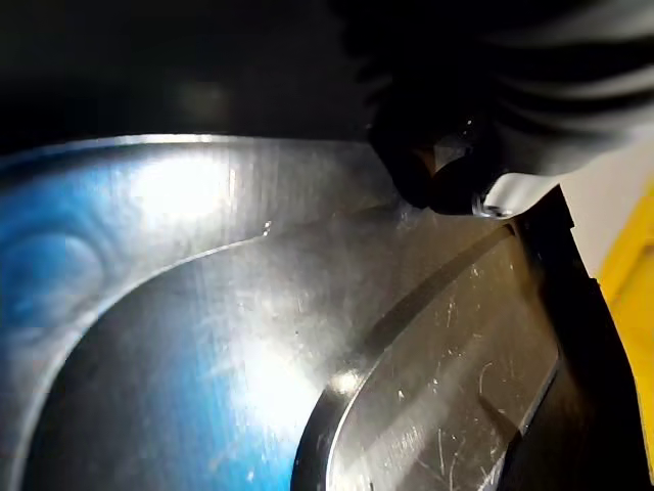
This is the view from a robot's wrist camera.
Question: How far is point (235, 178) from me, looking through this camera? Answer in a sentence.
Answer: From the viewpoint of this photo, point (235, 178) is 70 millimeters away.

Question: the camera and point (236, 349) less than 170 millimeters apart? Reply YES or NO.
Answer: YES

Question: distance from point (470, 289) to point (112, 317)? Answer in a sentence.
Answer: In the real scene, point (470, 289) and point (112, 317) are separated by 132 millimeters, point to point.

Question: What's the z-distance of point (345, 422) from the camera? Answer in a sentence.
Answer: Seen from the camera, point (345, 422) lies at a depth of 89 millimeters.

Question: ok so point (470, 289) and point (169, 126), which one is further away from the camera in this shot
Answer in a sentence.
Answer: Of point (470, 289) and point (169, 126), the more distant from the viewpoint is point (470, 289).

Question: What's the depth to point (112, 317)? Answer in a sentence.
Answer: The estimated depth of point (112, 317) from the camera is 60 millimeters.

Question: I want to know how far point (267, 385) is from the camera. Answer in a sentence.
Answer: The z-distance from the camera to point (267, 385) is 76 millimeters.

